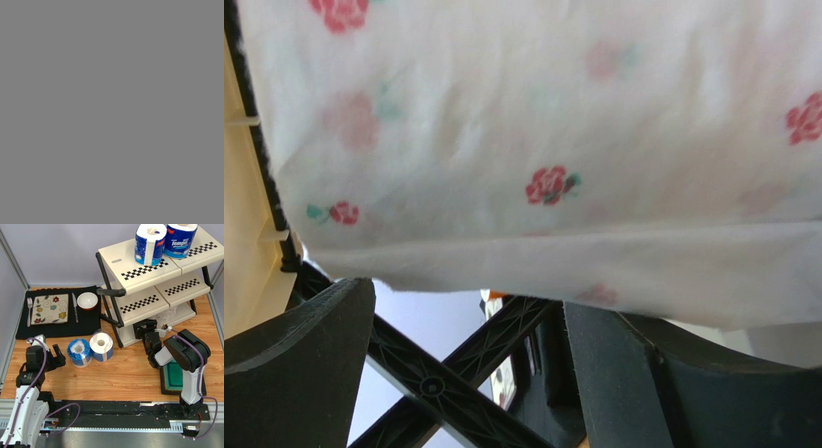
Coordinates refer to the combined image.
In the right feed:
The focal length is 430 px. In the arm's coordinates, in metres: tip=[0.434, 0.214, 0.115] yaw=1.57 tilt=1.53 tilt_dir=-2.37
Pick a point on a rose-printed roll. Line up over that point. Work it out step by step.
Rose-printed roll: pixel (567, 148)
Where the gripper would land: (466, 285)
Error right in the picture ≈ 0.069 m
Error up in the picture ≈ 0.039 m
Picture right, in the arm's axes = (cos(yaw), sin(yaw)) = (cos(1.57), sin(1.57)) = (0.001, 1.000)
Picture up, in the arm's axes = (-sin(yaw), cos(yaw)) = (-1.000, 0.001)
Move = error right * picture right + error up * picture up = 0.069 * (0.001, 1.000) + 0.039 * (-1.000, 0.001) = (-0.039, 0.069) m
New position = tip + move = (0.434, 0.214) + (-0.039, 0.069) = (0.395, 0.283) m
Length of the move = sqrt((-0.039)^2 + 0.069^2) = 0.079 m
Lined up to begin with (within 0.02 m)? 0.079 >= 0.02, so no
